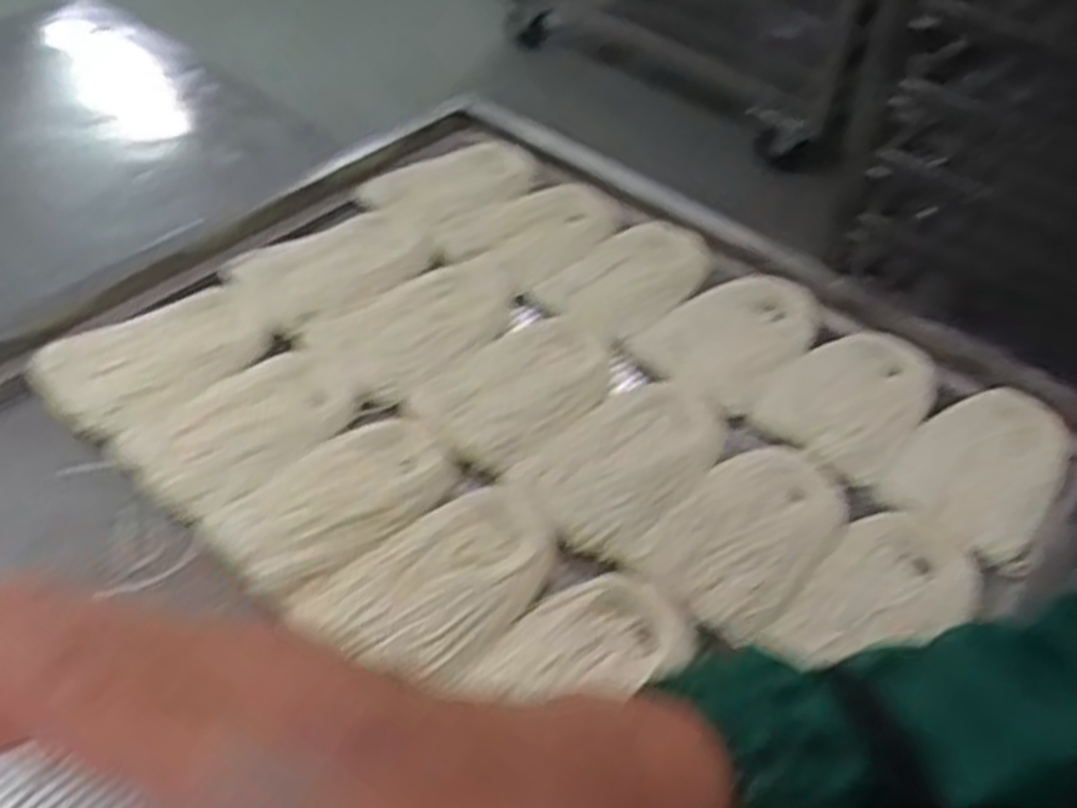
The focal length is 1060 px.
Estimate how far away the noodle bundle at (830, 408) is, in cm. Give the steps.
Opposite edges: (778, 371), (902, 443)
Real span ≈ 9.5 cm
Apparent span = √((902 - 778)² + (443 - 371)²) = 143 px
Depth = focal length × real span / apparent span = 1060 × 9.5 / 143 = 70.4 cm
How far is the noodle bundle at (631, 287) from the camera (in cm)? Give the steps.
Opposite edges: (529, 295), (710, 252)
Real span ≈ 13.5 cm
Apparent span = √((710 - 529)² + (295 - 252)²) = 186 px
Depth = focal length × real span / apparent span = 1060 × 13.5 / 186 = 76.9 cm
